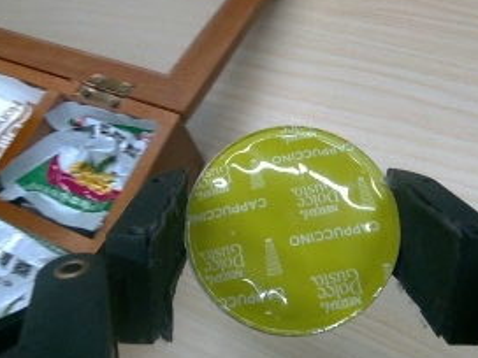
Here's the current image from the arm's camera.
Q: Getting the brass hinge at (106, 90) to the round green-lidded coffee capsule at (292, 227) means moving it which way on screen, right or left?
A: right
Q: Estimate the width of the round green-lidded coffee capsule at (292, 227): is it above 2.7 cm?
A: yes
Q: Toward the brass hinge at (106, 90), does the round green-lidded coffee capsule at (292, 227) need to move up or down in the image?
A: up
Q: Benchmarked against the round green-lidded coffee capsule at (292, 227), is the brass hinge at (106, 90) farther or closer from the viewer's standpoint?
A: farther
